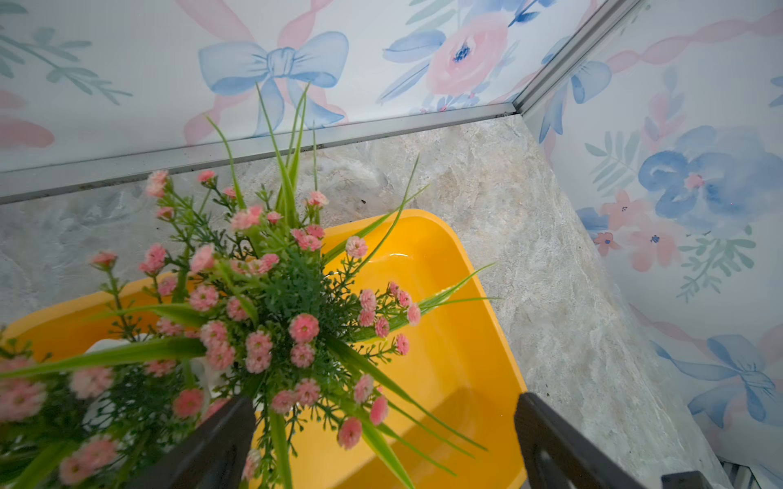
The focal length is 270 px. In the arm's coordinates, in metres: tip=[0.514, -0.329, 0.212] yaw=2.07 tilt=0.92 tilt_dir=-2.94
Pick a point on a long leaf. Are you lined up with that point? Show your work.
Long leaf: at (178, 349)
Going straight down, the gripper lands at: (367, 398)
Offset right in the image: about -0.077 m
Offset up in the image: about 0.018 m
Image right, in the arm's axes = (cos(yaw), sin(yaw)) = (cos(2.07), sin(2.07)) = (-0.479, 0.878)
Image up, in the arm's axes = (-sin(yaw), cos(yaw)) = (-0.878, -0.479)
Move = offset right * image right + offset up * image up = -0.077 * (-0.479, 0.878) + 0.018 * (-0.878, -0.479) = (0.021, -0.076) m
Target = tip + move = (0.514, -0.329) + (0.021, -0.076) = (0.535, -0.405) m
Distance to move = sqrt(0.021^2 + (-0.076)^2) = 0.079 m
Lined up (within 0.02 m)? 0.079 >= 0.02, so no
